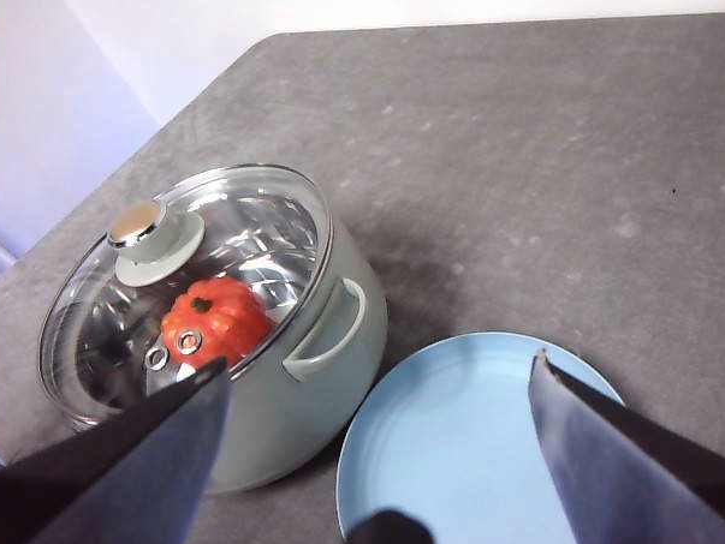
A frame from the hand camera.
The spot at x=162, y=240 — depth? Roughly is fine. 374mm
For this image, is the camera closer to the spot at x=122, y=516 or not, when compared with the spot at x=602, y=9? yes
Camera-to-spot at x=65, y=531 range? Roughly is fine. 72mm
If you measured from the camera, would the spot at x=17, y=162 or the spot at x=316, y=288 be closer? the spot at x=316, y=288
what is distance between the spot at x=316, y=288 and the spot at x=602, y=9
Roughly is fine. 569mm
